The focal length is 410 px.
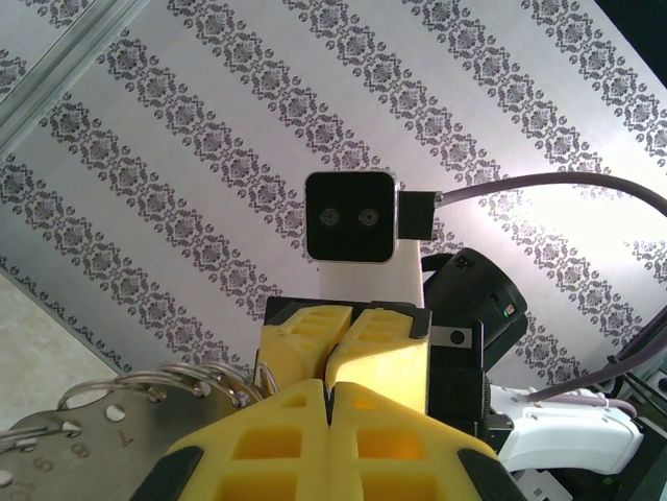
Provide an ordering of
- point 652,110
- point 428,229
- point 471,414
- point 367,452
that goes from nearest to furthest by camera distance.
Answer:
point 367,452 → point 471,414 → point 428,229 → point 652,110

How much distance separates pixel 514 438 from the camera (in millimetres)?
290

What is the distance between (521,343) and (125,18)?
33.17 inches

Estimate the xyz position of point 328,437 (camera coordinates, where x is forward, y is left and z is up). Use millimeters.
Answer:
(67, 0, -30)

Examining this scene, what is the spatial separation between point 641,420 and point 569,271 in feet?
1.23

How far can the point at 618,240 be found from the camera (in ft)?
2.33

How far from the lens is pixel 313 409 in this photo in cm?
7.7

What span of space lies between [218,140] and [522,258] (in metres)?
0.55

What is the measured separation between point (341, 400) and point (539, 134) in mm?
733

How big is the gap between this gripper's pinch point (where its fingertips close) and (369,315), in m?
0.06

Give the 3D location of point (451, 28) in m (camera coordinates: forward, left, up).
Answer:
(0.655, -0.202, 0.363)

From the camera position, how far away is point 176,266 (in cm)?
67.3

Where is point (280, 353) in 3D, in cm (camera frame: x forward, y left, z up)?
(12.0, 1.3, -2.9)

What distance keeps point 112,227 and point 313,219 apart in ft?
1.91

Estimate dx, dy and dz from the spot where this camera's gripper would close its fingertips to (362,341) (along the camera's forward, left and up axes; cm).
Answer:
(2.9, -1.0, 0.8)

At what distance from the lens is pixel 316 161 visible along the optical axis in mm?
667

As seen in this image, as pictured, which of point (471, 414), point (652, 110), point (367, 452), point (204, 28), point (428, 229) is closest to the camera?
point (367, 452)

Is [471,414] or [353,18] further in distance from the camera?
[353,18]

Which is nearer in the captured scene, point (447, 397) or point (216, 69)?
point (447, 397)

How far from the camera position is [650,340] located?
0.71 meters

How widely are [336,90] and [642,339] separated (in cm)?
68.6

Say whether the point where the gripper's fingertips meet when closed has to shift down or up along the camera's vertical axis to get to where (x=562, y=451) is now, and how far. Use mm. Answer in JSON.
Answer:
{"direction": "down", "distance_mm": 125}

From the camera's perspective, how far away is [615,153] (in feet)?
2.27

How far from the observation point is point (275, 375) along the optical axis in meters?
0.12

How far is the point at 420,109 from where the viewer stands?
0.67 meters

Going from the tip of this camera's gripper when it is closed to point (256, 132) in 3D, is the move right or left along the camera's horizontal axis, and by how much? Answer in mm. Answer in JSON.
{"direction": "left", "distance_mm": 112}
